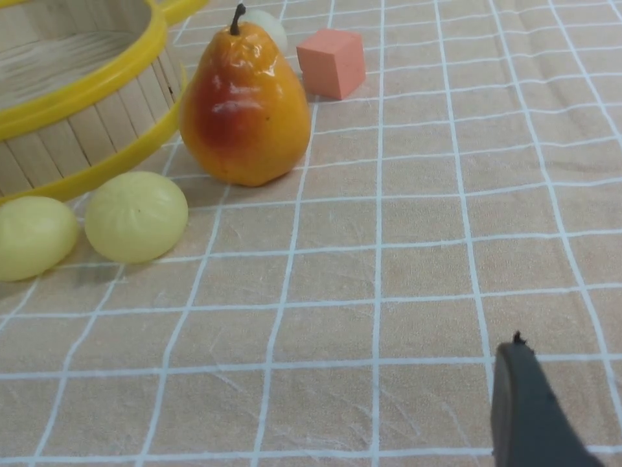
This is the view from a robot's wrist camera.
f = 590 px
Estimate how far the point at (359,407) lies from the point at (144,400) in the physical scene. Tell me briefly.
Close to 9.8 cm.

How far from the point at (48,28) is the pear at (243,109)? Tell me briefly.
The distance is about 29.7 cm.

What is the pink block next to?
The pink block is next to the red and yellow pear.

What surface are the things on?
A beige cloth with a pale grid

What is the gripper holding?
The gripper doesn't appear to be holding anything.

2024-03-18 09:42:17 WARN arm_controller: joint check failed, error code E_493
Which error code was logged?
E_493

